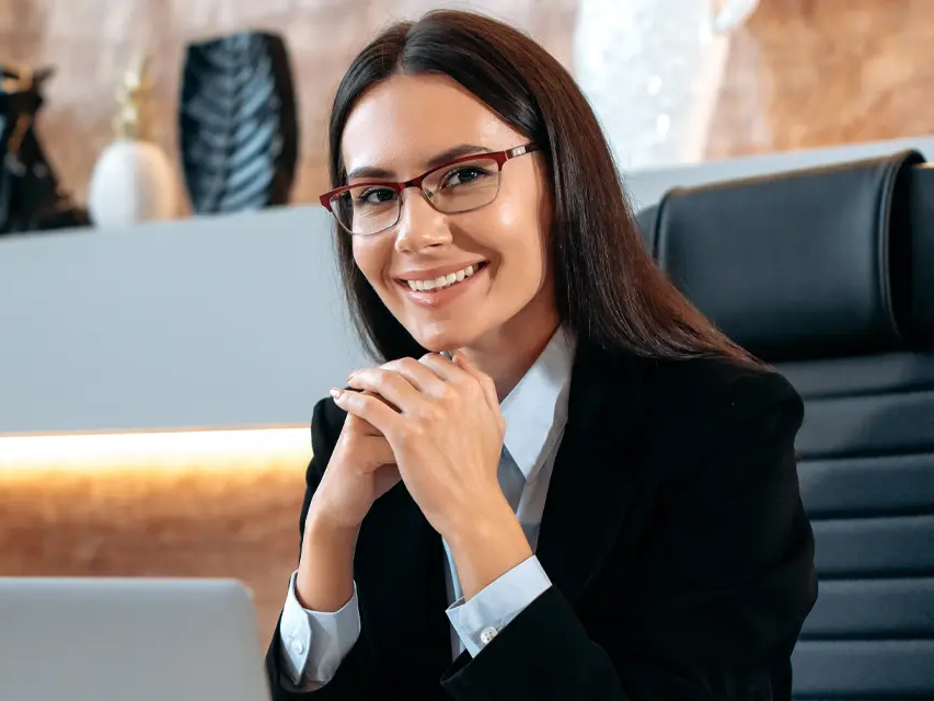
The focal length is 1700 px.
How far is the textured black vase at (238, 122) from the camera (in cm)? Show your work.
Endpoints: (231, 32), (245, 212)
True size ≈ 27.6 cm
Apparent size = √((245 − 231)² + (212 − 32)²) = 181 px
Distance from the camera = focal length × true size ÷ apparent size = 1700 × 27.6 ÷ 181 = 259.2 cm
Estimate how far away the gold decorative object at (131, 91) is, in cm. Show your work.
Endpoints: (135, 55), (126, 138)
True size ≈ 13.3 cm
Apparent size = √((135 − 126)² + (138 − 55)²) = 83 px
Distance from the camera = focal length × true size ÷ apparent size = 1700 × 13.3 ÷ 83 = 272.4 cm
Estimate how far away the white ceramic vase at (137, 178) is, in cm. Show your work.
Endpoints: (87, 190), (184, 190)
True size ≈ 15.0 cm
Apparent size = 184 − 87 = 97 px
Distance from the camera = focal length × true size ÷ apparent size = 1700 × 15.0 ÷ 97 = 262.9 cm
